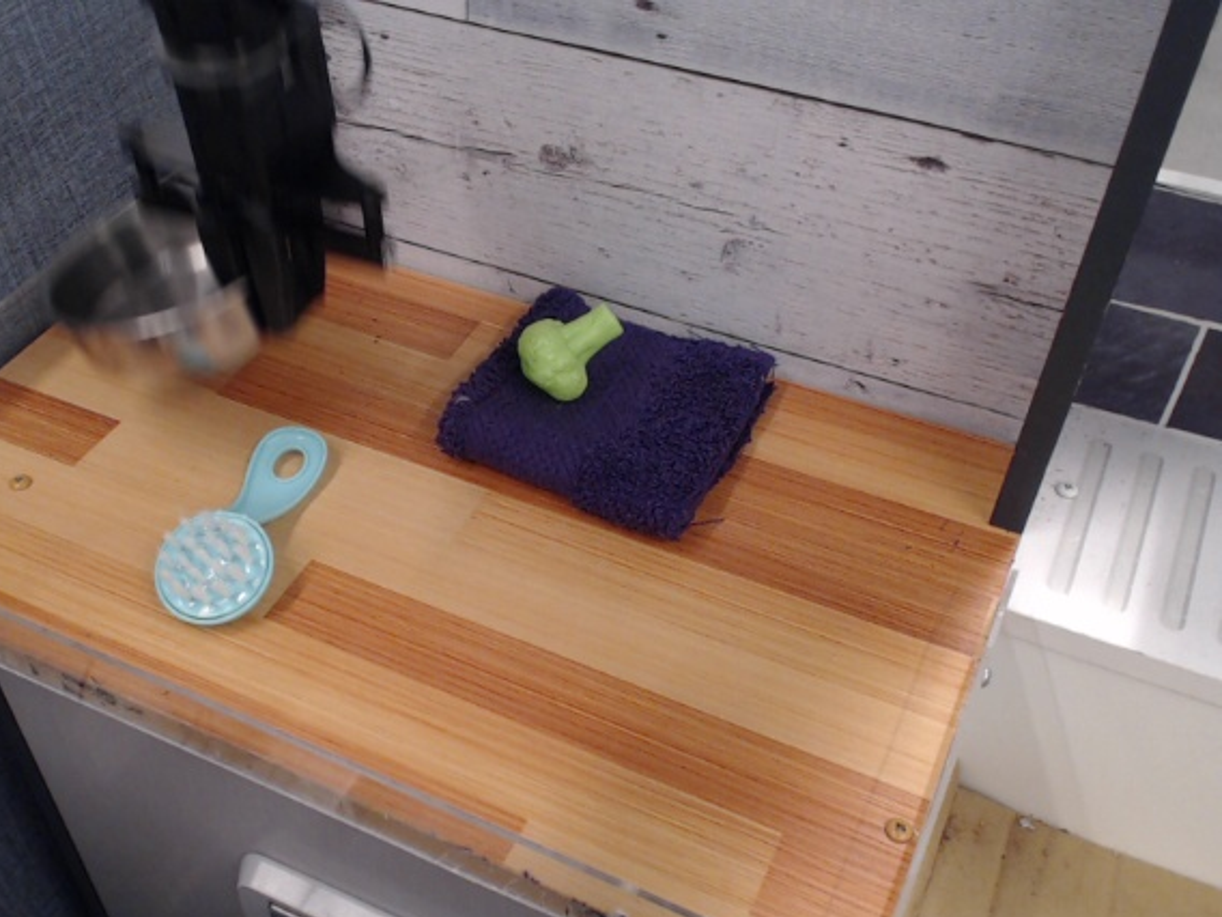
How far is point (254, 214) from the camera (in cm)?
45.6
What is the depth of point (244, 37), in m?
0.393
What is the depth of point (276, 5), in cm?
39.4
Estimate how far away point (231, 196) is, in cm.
43.7
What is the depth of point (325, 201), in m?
0.431
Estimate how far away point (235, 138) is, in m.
0.420
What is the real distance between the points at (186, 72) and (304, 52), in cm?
4.4
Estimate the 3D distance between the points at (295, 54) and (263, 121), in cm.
2.5
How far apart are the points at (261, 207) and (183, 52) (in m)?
0.069
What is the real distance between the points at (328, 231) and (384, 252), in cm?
2.2
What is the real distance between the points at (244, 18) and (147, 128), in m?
0.087
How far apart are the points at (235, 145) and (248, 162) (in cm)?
0.7
